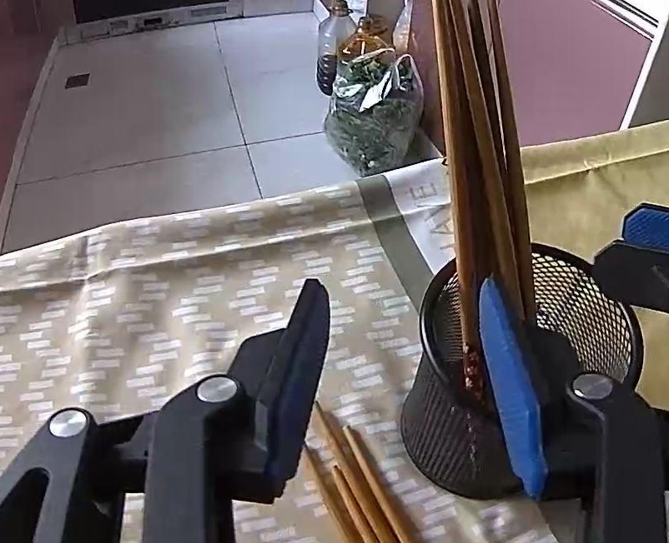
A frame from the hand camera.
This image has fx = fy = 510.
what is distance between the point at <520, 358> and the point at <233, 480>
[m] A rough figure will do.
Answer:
I get 0.05m.
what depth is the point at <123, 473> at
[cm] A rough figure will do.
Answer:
Somewhere near 8cm.
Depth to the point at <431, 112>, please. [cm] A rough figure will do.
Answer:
It's roughly 140cm from the lens.
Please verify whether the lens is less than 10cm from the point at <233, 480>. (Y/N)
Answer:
Y
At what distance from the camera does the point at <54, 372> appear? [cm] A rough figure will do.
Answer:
Depth: 26cm.
